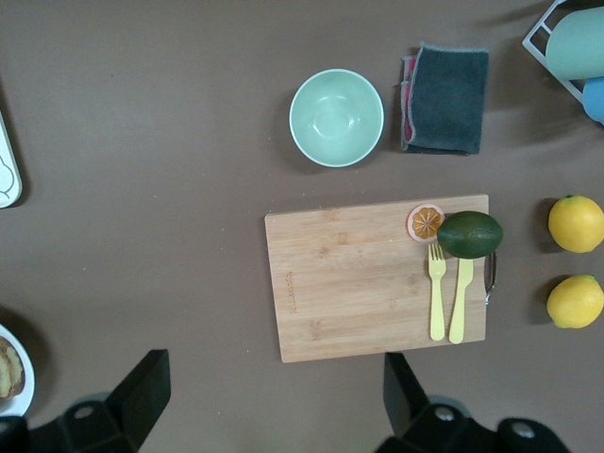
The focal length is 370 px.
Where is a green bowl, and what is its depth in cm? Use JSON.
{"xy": [336, 112], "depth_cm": 49.6}
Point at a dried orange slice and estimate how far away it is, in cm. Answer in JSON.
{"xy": [427, 217], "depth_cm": 52.7}
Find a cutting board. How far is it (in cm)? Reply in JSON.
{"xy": [349, 271], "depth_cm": 54.6}
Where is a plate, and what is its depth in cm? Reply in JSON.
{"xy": [17, 405], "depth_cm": 55.5}
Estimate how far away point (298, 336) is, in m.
0.567
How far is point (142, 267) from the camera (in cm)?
54.7
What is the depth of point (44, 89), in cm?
48.8
